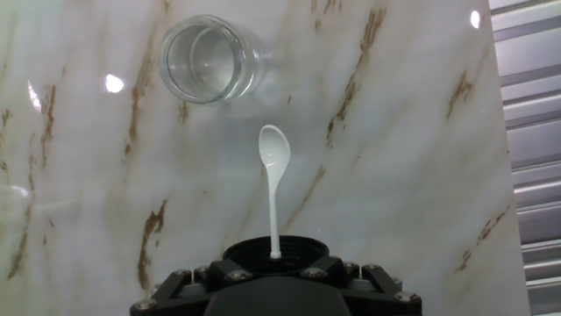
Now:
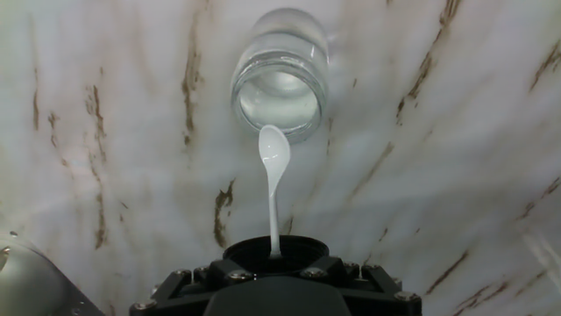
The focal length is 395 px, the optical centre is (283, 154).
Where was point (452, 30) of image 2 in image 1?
[372, 56]
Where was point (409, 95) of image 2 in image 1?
[338, 116]
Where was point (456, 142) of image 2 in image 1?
[385, 170]
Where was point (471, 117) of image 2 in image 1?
[396, 143]
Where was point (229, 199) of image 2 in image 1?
[159, 224]
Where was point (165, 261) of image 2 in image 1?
[79, 304]
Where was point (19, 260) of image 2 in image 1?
out of view
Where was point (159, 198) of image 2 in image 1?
[88, 218]
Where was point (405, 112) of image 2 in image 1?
[335, 134]
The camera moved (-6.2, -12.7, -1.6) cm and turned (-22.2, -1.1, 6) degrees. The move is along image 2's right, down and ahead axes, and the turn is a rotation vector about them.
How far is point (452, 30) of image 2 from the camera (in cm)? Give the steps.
In image 1: (372, 56)
Lens distortion: small
Without the rotation = (372, 56) rotated by (22.2, 1.1, -6) degrees = (377, -147)
Parallax in y = -147 - 30 = -177 px
Pixels from centre = -147 - 154 = -301 px
Depth = (focal length · move down - pixels from centre · move ahead) / parallax = (395 · (-12.7) - (-301) · (-1.6)) / (-177) = (-5016.5 - 481.6) / (-177) = -5498.1 / (-177) = 31.1 cm
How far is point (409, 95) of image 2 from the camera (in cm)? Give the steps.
In image 1: (338, 116)
Lens distortion: small
Without the rotation = (338, 116) rotated by (22.2, 1.1, -6) degrees = (340, -61)
Parallax in y = -61 - 95 = -156 px
Pixels from centre = -61 - 154 = -215 px
Depth = (focal length · move down - pixels from centre · move ahead) / parallax = (395 · (-12.7) - (-215) · (-1.6)) / (-156) = (-5016.5 - 344) / (-156) = -5360.5 / (-156) = 34.4 cm
